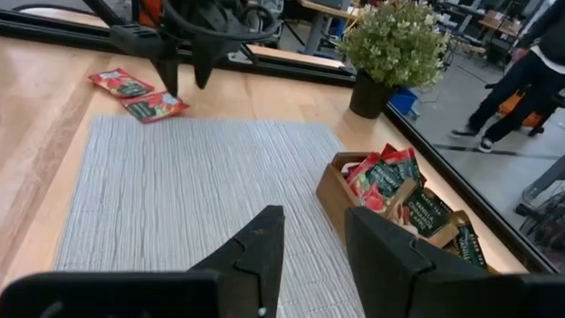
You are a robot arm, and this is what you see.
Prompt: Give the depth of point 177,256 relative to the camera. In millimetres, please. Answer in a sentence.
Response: The estimated depth of point 177,256 from the camera is 263 millimetres.

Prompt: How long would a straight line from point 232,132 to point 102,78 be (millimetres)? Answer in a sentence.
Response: The Euclidean distance from point 232,132 to point 102,78 measures 217 millimetres.

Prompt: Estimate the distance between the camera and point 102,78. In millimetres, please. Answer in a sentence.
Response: The depth of point 102,78 is 448 millimetres.

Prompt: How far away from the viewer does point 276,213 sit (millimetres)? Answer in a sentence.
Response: The camera depth at point 276,213 is 94 millimetres.

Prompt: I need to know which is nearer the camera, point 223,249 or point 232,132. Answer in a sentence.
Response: Measured from the camera, the closer of point 223,249 and point 232,132 is point 223,249.

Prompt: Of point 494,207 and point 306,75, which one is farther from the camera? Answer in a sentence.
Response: Comparing how far point 306,75 and point 494,207 are from the camera, the farther is point 306,75.

